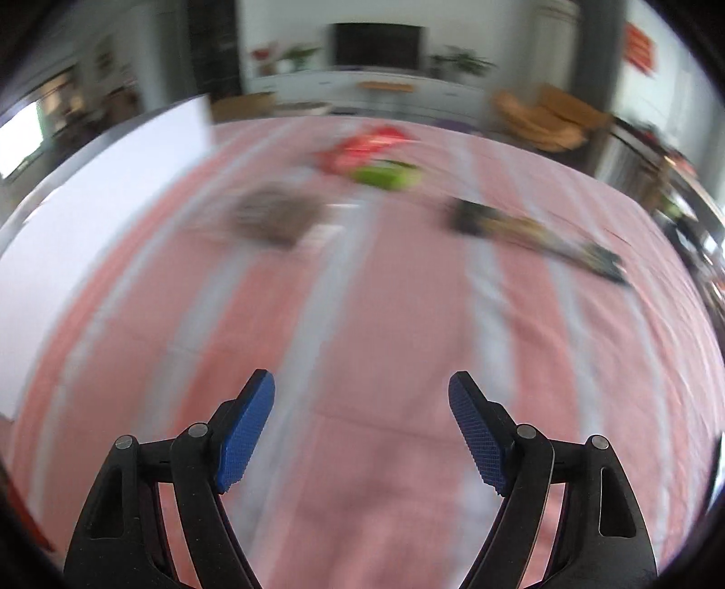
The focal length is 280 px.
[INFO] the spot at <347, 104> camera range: 2.176 m
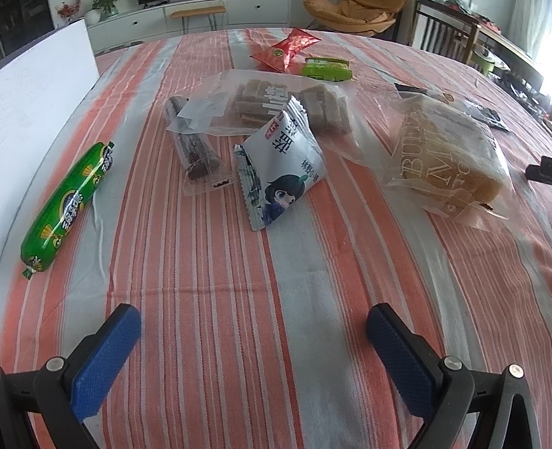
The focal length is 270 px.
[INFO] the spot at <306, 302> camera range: 0.119 m
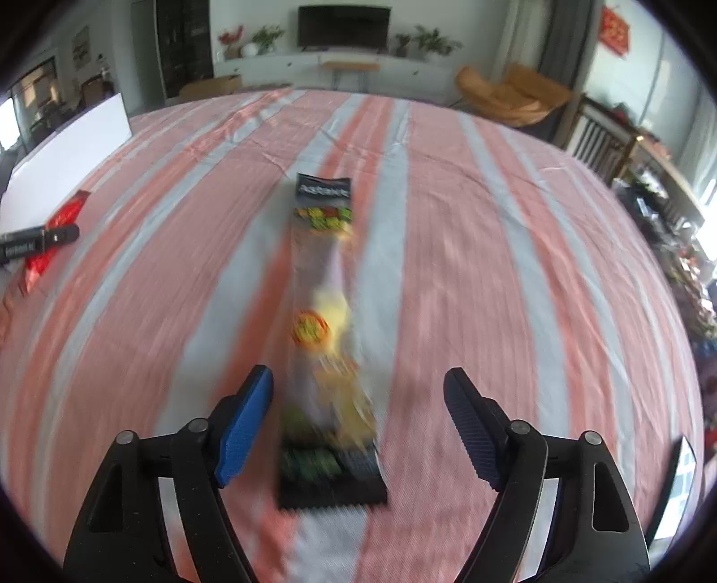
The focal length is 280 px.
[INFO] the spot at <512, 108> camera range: 1.173 m
